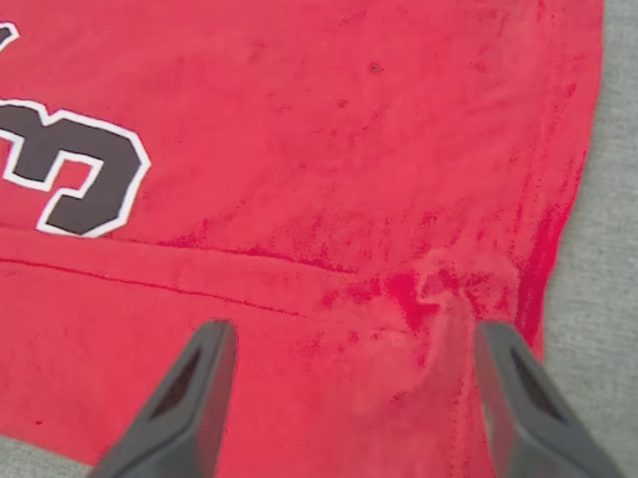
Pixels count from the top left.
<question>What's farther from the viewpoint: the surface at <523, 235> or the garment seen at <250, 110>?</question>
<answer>the garment seen at <250, 110></answer>
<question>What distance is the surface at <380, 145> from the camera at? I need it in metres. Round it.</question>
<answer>0.20 metres</answer>
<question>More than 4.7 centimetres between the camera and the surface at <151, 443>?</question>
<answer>yes</answer>
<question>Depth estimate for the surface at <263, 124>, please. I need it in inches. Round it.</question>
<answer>8 inches</answer>
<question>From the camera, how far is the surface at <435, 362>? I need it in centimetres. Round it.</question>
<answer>15 centimetres</answer>
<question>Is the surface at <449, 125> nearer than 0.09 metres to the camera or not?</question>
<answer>no</answer>
